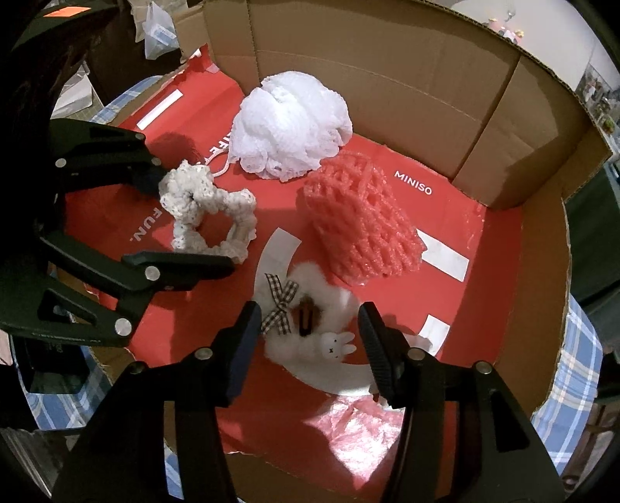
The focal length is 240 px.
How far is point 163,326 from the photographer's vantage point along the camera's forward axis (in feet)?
0.445

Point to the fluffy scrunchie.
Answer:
(310, 329)

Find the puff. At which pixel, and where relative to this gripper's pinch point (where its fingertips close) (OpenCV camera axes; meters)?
(291, 124), offset (-0.012, -0.113, 0.006)

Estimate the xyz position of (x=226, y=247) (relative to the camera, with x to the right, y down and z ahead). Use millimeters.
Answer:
(-48, 0, 137)

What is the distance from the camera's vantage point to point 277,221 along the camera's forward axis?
166 millimetres

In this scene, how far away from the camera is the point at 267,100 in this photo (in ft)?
0.431

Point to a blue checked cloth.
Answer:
(574,368)

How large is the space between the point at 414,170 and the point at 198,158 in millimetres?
196

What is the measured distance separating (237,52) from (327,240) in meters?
0.217

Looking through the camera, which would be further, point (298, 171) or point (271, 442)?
point (298, 171)

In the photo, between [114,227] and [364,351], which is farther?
[114,227]

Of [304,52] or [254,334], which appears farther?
[304,52]

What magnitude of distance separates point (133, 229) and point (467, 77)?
282 millimetres

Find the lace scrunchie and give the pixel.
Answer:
(209, 209)

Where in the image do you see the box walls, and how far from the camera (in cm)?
[388,77], 13.8 cm

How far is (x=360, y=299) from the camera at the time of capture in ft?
0.475

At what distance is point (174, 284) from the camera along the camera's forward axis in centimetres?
9.9

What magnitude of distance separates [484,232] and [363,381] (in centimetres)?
15.3

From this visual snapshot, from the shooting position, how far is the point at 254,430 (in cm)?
11.0

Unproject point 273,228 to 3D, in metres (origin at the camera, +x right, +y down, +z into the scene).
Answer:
(-0.024, -0.013, 0.164)

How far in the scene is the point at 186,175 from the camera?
12.2 centimetres

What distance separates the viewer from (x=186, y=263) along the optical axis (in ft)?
0.337
